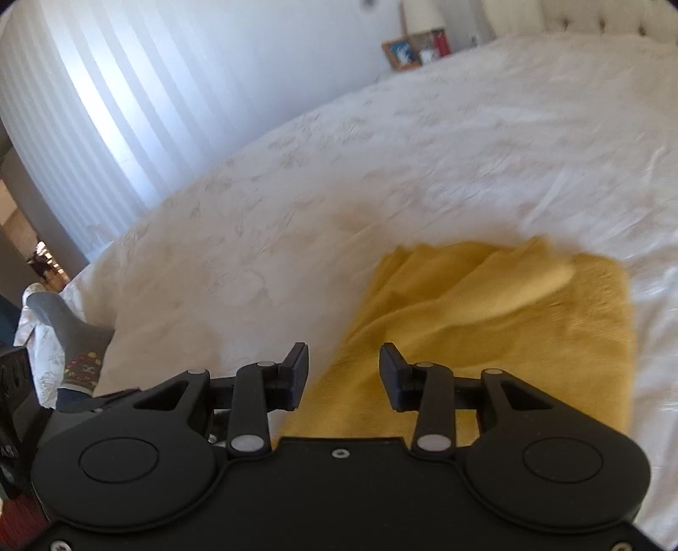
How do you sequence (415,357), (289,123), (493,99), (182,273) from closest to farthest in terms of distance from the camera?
(415,357)
(182,273)
(493,99)
(289,123)

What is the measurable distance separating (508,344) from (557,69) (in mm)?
765

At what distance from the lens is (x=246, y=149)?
2.057 feet

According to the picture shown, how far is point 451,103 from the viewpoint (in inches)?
19.64

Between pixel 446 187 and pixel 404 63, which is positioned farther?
pixel 404 63

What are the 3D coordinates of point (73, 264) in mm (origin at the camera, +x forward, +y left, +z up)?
(1194, 1396, 82)

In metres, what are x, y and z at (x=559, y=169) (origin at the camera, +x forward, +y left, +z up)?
(0.278, -0.245, 0.125)

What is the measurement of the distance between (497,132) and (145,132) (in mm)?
1280

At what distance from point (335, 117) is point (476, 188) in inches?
16.36

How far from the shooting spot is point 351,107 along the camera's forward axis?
0.615 m

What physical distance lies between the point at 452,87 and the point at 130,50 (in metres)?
1.239

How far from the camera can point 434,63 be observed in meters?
0.713

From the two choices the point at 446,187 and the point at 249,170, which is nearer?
the point at 446,187

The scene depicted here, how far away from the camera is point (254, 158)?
58.6 cm

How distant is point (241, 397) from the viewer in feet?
0.246

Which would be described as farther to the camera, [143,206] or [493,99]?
[143,206]

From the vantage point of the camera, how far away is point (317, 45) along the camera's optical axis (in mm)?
1157

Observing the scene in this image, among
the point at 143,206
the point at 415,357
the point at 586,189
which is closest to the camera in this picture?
the point at 415,357

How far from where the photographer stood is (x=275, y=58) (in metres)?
1.112

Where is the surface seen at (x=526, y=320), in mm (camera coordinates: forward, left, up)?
(184, -123, -27)

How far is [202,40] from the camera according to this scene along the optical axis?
0.929 meters

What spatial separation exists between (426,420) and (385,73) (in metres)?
1.687

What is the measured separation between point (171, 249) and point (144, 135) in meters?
0.951
